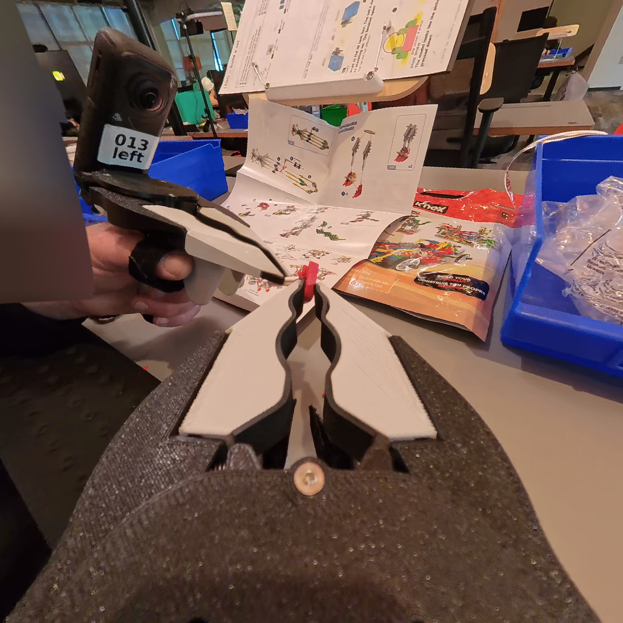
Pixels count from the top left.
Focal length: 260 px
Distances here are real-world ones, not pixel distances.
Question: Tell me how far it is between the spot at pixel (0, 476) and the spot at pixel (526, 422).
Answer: 37.3 cm

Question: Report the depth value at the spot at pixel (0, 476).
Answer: 18.6 cm

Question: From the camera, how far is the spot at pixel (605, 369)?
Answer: 19.1 cm

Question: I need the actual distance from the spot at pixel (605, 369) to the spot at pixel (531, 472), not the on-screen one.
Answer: 10.3 cm

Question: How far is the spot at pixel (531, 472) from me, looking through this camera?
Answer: 16.0 cm

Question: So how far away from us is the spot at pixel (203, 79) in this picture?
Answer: 328.5 cm

